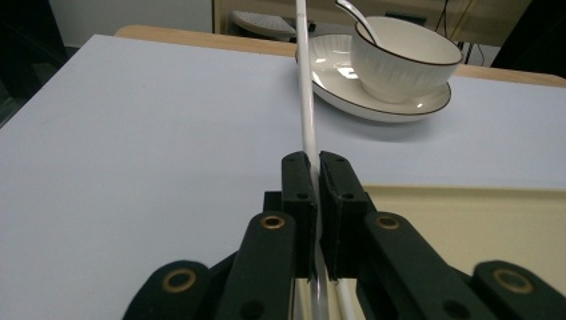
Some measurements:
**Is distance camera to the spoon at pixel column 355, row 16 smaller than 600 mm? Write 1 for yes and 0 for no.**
1

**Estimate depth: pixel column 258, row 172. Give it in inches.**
9.2 in

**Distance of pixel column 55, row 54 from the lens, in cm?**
115.5 cm

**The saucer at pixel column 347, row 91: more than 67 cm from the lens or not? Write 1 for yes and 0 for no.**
0

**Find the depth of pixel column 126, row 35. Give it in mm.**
414 mm

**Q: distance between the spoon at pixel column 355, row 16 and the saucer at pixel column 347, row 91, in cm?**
7.8 cm

